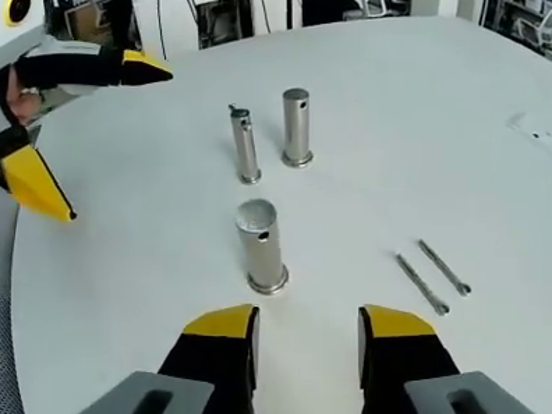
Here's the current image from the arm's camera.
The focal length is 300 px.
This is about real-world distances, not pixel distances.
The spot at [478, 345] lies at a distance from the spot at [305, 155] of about 19.6 centimeters.
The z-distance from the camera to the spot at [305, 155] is 24.3 centimeters.
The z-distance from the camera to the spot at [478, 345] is 13.5 centimeters.
